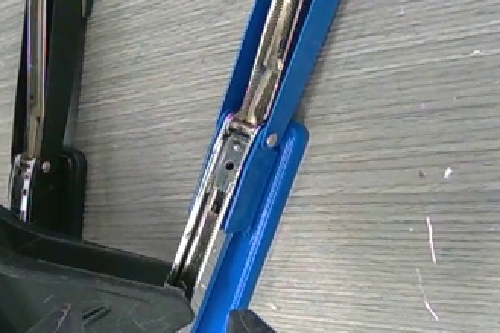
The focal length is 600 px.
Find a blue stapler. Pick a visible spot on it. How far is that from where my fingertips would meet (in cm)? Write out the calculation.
Where the fingertips would meet: pixel (153, 320), depth ≈ 14.9 cm
Blue stapler: pixel (256, 151), depth ≈ 22.9 cm
Ahead = object depth - fingertip depth = 22.9 - 14.9 = 8.0 cm
Right of the fingertips ≈ 3.8 cm
Down from the fingertips ≈ -5.5 cm
Total distance = √(ahead² + right² + down²) = √(8.0² + 3.8² + (-5.5)²) = 10.4 cm
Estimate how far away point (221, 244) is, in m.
0.246
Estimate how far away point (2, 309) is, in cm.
22.2
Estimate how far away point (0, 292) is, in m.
0.221
